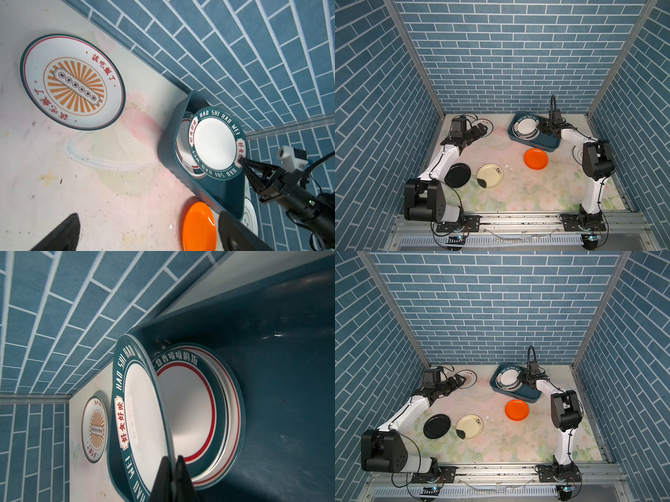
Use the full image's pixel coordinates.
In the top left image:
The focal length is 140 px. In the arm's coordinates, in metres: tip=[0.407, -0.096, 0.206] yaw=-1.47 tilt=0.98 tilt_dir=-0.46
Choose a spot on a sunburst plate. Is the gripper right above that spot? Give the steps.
Sunburst plate: pixel (73, 82)
Going straight down, the gripper lands at: (74, 200)
Gap right in the image ≈ -0.032 m
Gap up in the image ≈ 0.200 m
Image right, in the arm's axes = (cos(yaw), sin(yaw)) = (cos(-1.47), sin(-1.47)) = (0.101, -0.995)
Image up, in the arm's axes = (-sin(yaw), cos(yaw)) = (0.995, 0.101)
Move = gap right * image right + gap up * image up = -0.032 * (0.101, -0.995) + 0.200 * (0.995, 0.101) = (0.196, 0.052) m
New position = tip + move = (0.407, -0.096) + (0.196, 0.052) = (0.603, -0.044) m
Length of the move = sqrt(0.196^2 + 0.052^2) = 0.203 m
Lined up (within 0.02 m)? 0.203 >= 0.02, so no
